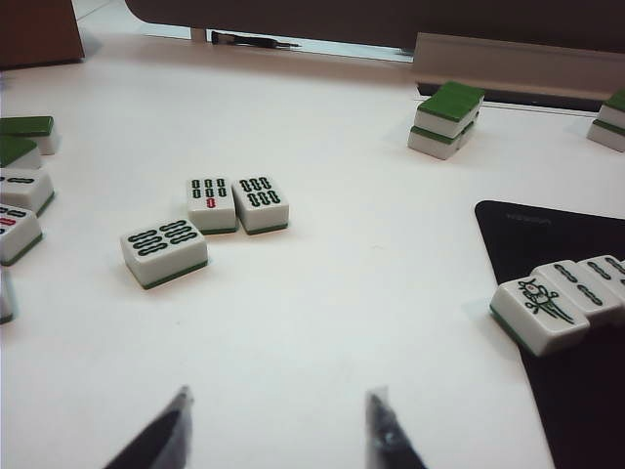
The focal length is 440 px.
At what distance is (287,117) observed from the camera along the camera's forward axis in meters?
0.490

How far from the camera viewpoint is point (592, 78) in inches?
25.76

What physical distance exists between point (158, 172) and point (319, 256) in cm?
16.7

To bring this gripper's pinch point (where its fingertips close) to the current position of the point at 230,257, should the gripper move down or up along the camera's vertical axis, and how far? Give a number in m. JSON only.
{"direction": "up", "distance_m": 0.023}

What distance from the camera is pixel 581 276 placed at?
28.1 centimetres

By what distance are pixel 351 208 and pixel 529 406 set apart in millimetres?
190

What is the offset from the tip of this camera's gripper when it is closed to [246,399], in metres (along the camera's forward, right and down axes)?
(0.126, -0.028, 0.043)

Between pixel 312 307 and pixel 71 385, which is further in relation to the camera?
pixel 312 307

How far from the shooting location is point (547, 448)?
21.4 centimetres

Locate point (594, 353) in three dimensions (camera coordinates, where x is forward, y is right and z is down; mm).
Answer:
(262, 161, 69)

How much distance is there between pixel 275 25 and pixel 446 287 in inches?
20.18

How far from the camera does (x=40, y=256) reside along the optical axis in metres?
0.285

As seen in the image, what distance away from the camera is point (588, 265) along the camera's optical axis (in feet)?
0.953

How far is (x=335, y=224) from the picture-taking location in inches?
13.50

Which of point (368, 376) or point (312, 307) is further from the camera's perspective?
point (312, 307)

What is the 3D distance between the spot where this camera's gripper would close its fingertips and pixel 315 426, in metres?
0.129

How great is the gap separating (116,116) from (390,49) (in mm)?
467

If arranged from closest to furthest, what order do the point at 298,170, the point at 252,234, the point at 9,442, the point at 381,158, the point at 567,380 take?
the point at 9,442 → the point at 567,380 → the point at 252,234 → the point at 298,170 → the point at 381,158

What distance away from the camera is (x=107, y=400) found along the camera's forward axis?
0.213 meters

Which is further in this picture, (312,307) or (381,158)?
(381,158)

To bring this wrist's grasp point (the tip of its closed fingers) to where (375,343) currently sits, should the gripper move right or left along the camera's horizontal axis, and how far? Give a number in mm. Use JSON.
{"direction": "right", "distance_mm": 41}

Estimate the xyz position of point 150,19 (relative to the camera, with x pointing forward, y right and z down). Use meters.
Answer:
(0.652, -0.249, -0.317)

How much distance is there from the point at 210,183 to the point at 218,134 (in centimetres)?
13.1

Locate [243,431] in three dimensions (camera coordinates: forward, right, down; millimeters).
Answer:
(208, -36, 91)

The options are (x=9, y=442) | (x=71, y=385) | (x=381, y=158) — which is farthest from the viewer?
(x=381, y=158)

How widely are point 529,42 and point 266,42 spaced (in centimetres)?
39.2

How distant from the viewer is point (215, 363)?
0.234 meters
